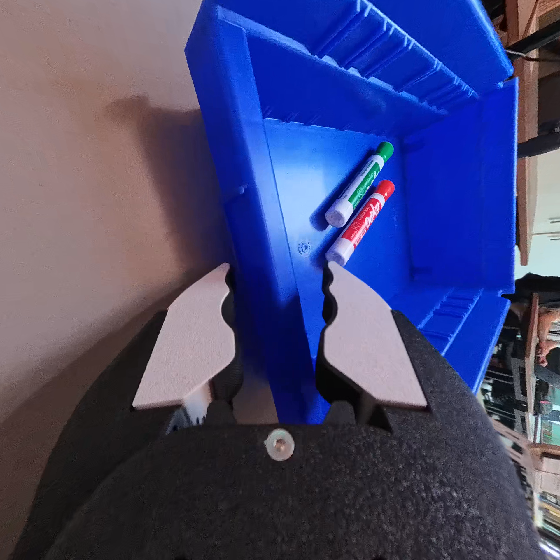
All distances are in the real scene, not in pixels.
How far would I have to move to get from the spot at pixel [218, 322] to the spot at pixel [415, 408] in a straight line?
Straight line: 65 mm.
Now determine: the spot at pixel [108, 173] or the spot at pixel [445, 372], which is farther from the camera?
That would be the spot at pixel [108, 173].
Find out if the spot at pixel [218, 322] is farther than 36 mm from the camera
Yep
